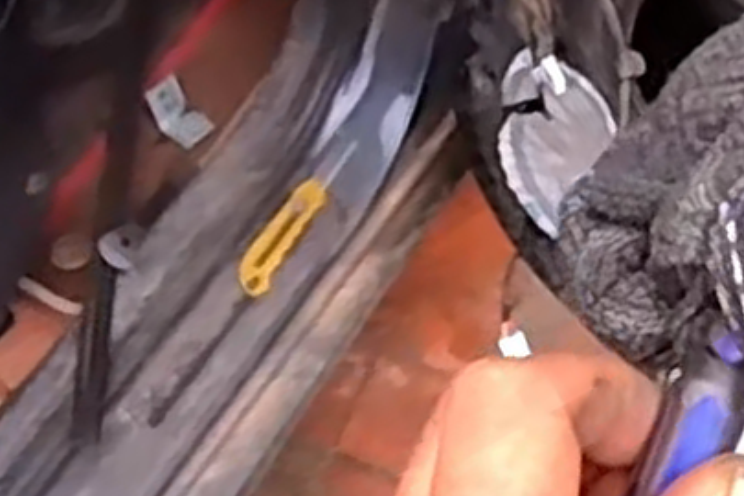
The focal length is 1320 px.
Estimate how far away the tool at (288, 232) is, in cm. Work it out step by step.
Edges: (318, 179), (242, 293)
Real span across the line of sight ≈ 12.7 cm
Apparent span = √((318 − 242)² + (293 − 179)²) = 137 px
Distance from the camera = focal length × real span / apparent span = 1320 × 12.7 / 137 = 122.4 cm
